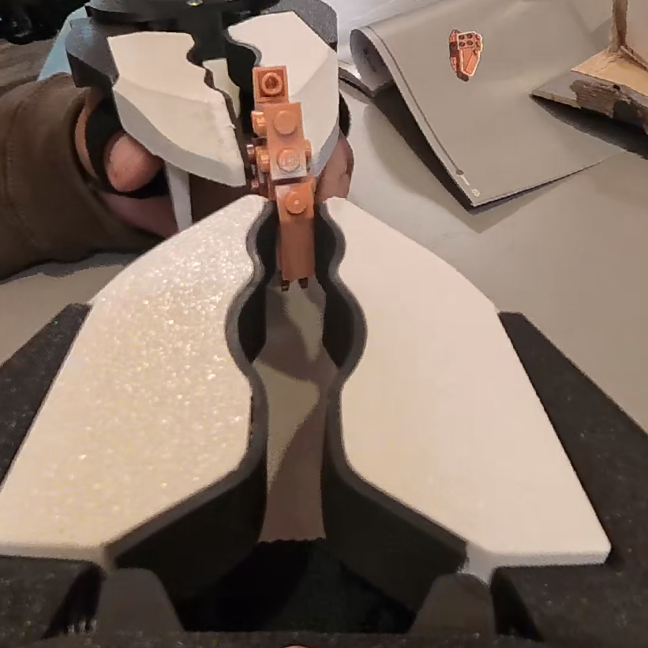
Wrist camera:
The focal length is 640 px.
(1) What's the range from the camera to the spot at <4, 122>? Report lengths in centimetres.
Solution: 31 centimetres.
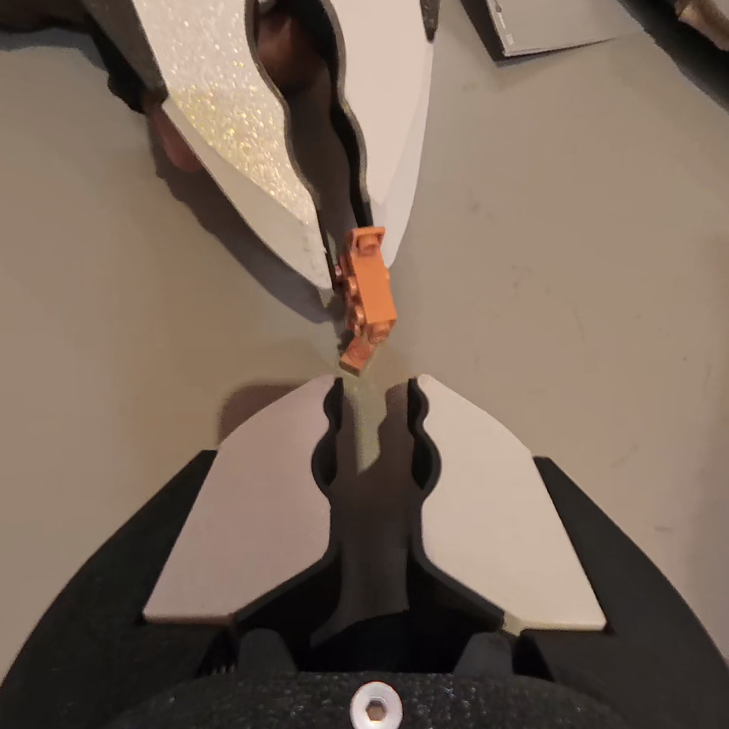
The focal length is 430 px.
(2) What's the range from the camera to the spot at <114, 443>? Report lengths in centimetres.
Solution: 15 centimetres.
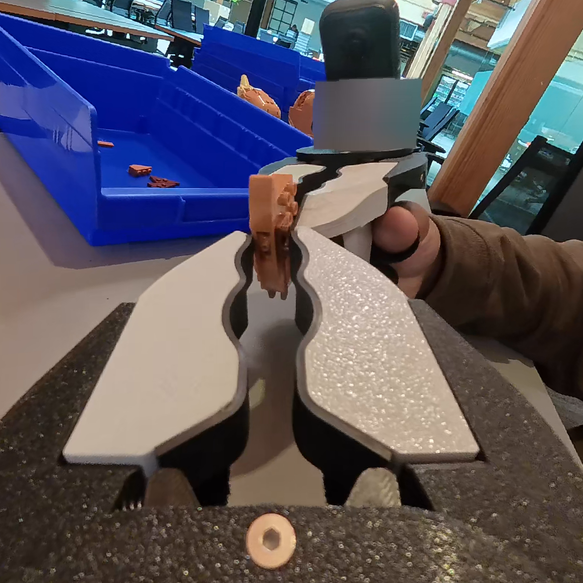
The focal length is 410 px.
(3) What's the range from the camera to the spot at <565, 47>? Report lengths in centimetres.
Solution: 144 centimetres.
